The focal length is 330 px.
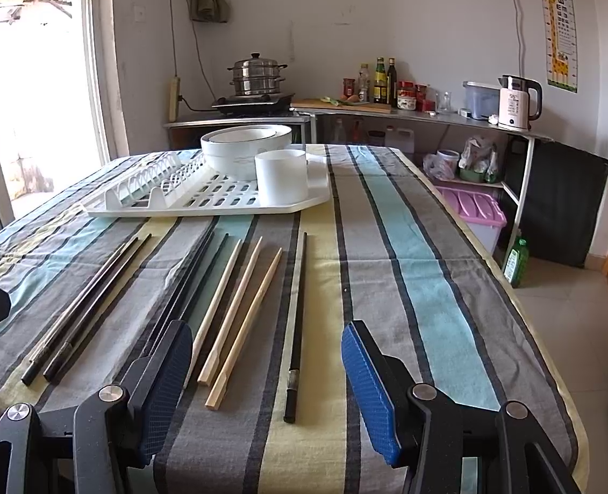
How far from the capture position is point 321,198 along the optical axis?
420 mm

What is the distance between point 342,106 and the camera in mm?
1305

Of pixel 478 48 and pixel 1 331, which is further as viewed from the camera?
pixel 478 48

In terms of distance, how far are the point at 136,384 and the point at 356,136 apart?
1.729 metres

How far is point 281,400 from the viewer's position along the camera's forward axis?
0.187m

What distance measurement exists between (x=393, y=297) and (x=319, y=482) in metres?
0.172

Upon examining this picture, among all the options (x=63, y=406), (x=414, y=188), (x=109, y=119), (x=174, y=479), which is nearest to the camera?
(x=174, y=479)

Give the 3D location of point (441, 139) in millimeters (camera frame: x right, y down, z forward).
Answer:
(766, -581, 1646)

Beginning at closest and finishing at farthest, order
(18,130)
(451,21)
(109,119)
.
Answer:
(109,119) → (451,21) → (18,130)

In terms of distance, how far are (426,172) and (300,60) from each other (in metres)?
0.912

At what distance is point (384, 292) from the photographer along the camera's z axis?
284mm

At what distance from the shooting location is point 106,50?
106.1 cm

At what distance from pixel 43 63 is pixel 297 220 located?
3.101 m

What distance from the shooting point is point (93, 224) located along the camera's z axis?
1.359 ft

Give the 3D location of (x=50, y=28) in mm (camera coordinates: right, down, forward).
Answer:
(-2081, -1898, 1721)

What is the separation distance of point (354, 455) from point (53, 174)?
3457 mm

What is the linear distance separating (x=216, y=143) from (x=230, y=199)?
9.9cm

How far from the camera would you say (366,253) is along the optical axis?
1.123ft

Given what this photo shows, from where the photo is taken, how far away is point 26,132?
7.533ft

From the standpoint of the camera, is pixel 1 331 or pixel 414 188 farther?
pixel 414 188

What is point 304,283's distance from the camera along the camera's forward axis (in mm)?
297

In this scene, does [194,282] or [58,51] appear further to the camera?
[58,51]

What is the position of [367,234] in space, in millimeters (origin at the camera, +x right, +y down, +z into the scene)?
(74, -15, 381)
